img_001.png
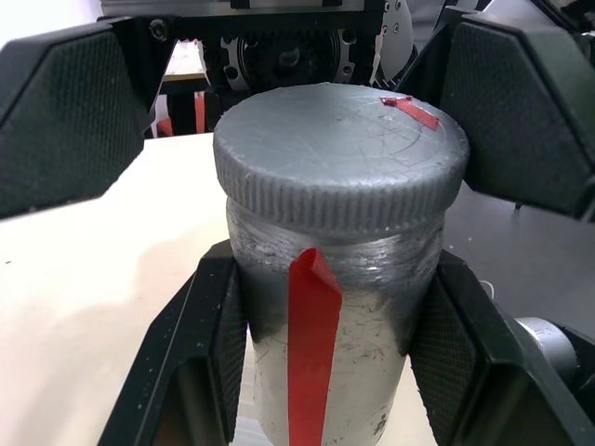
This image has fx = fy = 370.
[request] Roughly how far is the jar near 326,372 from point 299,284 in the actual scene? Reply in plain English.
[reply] The jar near 326,372 and point 299,284 are 0.023m apart.
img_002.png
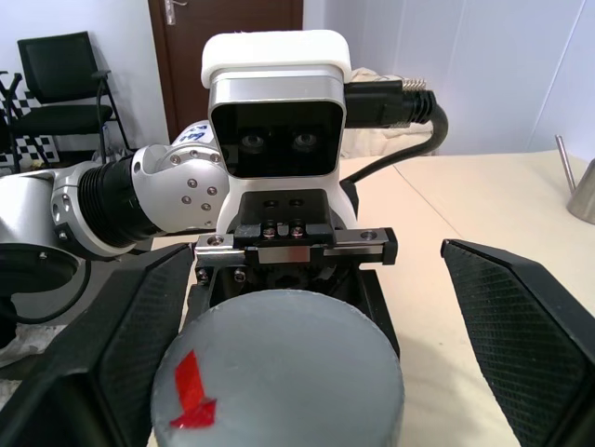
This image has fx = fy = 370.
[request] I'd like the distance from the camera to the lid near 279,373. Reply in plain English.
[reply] From where the picture was taken, the lid near 279,373 is about 0.068m away.
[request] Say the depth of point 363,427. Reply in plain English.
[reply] Looking through the camera, point 363,427 is about 0.061m away.
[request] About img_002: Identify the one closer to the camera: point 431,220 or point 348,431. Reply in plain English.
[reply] Comparing point 431,220 with point 348,431, the nearer to the camera is point 348,431.
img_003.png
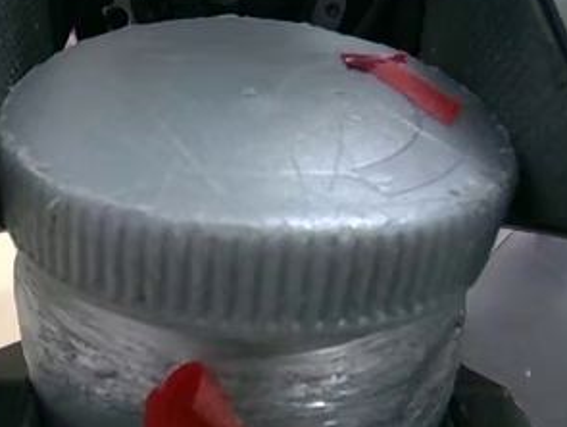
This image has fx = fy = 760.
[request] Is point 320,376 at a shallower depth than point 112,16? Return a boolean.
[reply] True
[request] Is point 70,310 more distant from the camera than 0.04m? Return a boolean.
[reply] True
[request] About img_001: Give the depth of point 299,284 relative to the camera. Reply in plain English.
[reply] Along the camera's viewing axis, point 299,284 is 0.062m out.
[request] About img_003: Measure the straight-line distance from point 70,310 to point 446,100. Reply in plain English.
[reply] Point 70,310 and point 446,100 sit about 0.039m from each other.
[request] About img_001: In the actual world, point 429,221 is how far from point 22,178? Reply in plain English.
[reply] As the crow flies, point 429,221 to point 22,178 is 0.074m.
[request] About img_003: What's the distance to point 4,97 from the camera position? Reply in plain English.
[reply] Point 4,97 is at a depth of 0.077m.
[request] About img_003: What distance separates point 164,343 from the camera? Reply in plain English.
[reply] Relative to the camera, point 164,343 sits at a depth of 0.059m.
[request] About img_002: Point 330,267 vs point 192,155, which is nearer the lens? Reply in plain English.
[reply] In the depth comparison of point 330,267 and point 192,155, the closer one is point 330,267.
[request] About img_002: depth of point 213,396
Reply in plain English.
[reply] Point 213,396 has a depth from the camera of 0.065m.
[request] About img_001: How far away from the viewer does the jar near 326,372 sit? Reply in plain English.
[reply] The jar near 326,372 is at a depth of 0.074m.
